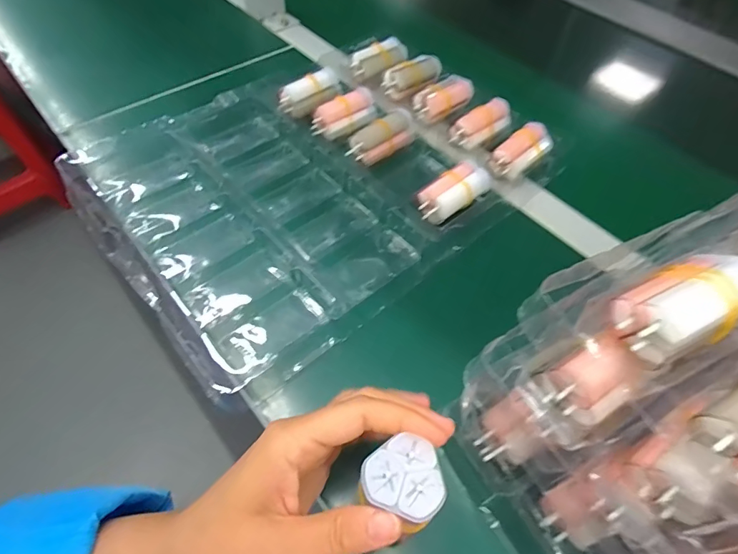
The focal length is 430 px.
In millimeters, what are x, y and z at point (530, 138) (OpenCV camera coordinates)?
(154, -132, 407)

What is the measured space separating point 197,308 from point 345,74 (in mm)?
329

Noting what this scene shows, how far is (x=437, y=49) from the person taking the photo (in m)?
1.354

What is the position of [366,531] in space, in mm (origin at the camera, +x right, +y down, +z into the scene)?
(-1, 110, 184)

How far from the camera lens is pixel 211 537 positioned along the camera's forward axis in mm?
184

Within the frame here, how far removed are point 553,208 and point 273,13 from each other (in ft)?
1.443

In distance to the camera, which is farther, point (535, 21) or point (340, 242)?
point (535, 21)

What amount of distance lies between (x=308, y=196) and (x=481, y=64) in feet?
4.040

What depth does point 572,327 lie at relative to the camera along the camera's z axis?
210 millimetres

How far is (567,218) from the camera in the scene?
1.330 feet

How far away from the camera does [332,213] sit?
38.2cm

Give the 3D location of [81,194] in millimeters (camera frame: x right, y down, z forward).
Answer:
(-231, -66, 342)

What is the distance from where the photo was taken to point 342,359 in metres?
0.330

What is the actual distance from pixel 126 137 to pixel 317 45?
297 mm

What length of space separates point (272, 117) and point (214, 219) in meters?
0.152

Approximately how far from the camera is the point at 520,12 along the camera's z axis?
4.567 ft

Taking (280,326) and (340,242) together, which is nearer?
(280,326)

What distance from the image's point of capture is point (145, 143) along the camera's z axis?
1.274 ft

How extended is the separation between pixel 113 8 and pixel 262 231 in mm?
818

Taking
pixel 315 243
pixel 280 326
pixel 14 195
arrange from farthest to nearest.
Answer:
pixel 14 195 > pixel 315 243 > pixel 280 326

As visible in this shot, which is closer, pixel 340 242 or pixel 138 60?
pixel 340 242

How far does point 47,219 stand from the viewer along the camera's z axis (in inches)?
37.93

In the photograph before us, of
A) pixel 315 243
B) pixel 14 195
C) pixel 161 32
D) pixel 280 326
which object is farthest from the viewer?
pixel 161 32
